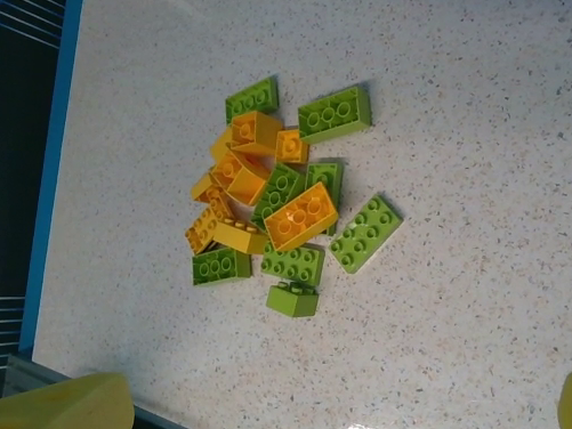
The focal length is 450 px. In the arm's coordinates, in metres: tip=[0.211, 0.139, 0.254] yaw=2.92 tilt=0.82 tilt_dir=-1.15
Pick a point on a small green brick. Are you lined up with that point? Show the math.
Small green brick: pixel (260, 97)
Where the gripper would land, going straight down: (541, 330)
Gap right in the picture ≈ -0.245 m
Gap up in the picture ≈ 0.227 m
Picture right, in the arm's axes = (cos(yaw), sin(yaw)) = (cos(2.92), sin(2.92)) = (-0.976, 0.220)
Picture up, in the arm's axes = (-sin(yaw), cos(yaw)) = (-0.220, -0.976)
Move = gap right × picture right + gap up × picture up = -0.245 × (-0.976, 0.220) + 0.227 × (-0.220, -0.976) = (0.189, -0.275) m
New position = tip + move = (0.211, 0.139) + (0.189, -0.275) = (0.400, -0.136) m
Distance to move = √(0.189² + (-0.275)²) = 0.334 m
Lined up (within 0.02 m)? 0.334 ≥ 0.02, so no
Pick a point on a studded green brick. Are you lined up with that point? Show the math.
Studded green brick: pixel (225, 264)
Where the gripper would land, going straight down: (541, 330)
Gap right in the picture ≈ -0.284 m
Gap up in the picture ≈ 0.058 m
Picture right, in the arm's axes = (cos(yaw), sin(yaw)) = (cos(2.92), sin(2.92)) = (-0.976, 0.220)
Picture up, in the arm's axes = (-sin(yaw), cos(yaw)) = (-0.220, -0.976)
Move = gap right × picture right + gap up × picture up = -0.284 × (-0.976, 0.220) + 0.058 × (-0.220, -0.976) = (0.264, -0.119) m
New position = tip + move = (0.211, 0.139) + (0.264, -0.119) = (0.475, 0.020) m
Distance to move = √(0.264² + (-0.119)²) = 0.290 m
Lined up (within 0.02 m)? 0.290 ≥ 0.02, so no
